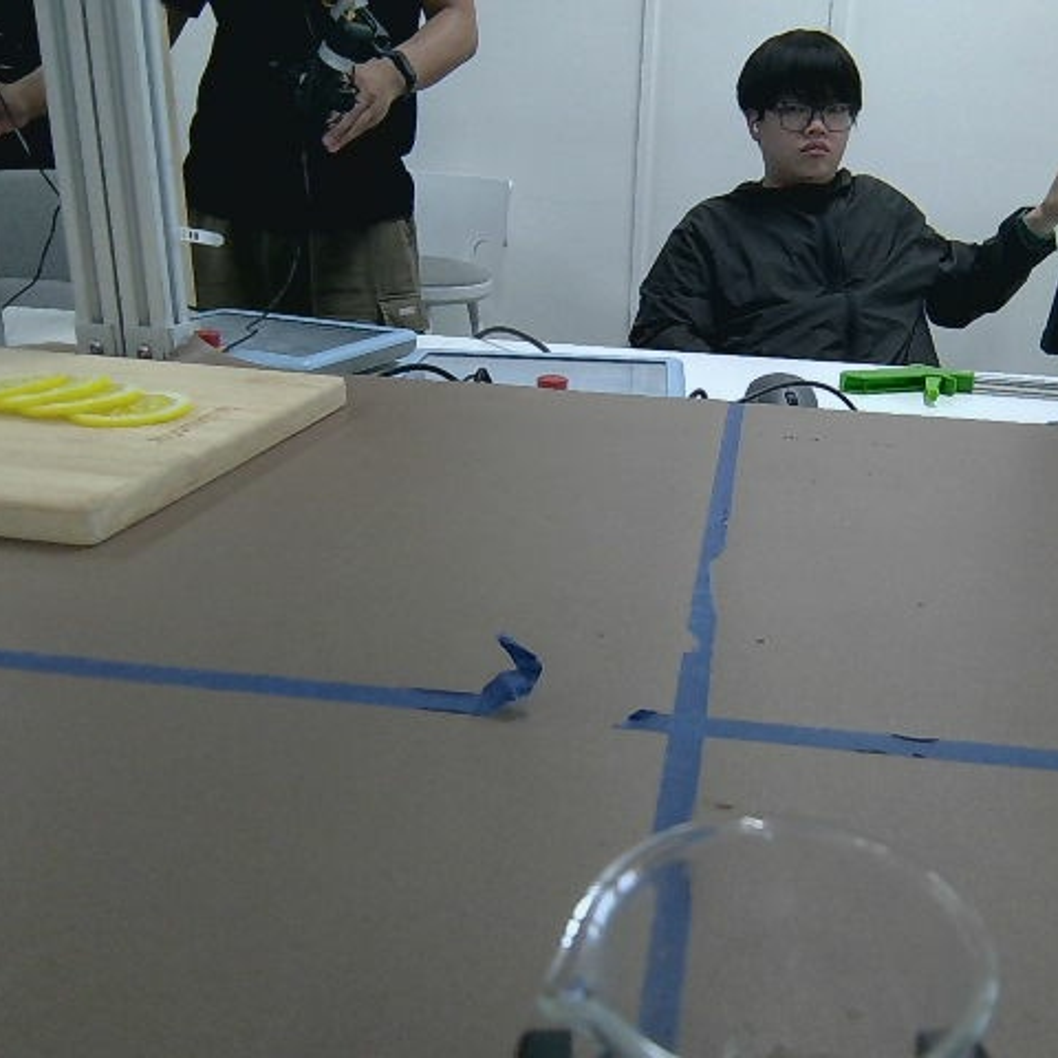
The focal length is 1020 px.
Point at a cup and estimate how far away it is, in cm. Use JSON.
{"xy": [741, 937], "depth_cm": 21.9}
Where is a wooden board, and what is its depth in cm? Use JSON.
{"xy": [62, 483], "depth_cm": 40.9}
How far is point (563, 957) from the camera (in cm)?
20.8
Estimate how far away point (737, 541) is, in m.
0.437
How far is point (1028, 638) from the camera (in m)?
0.364
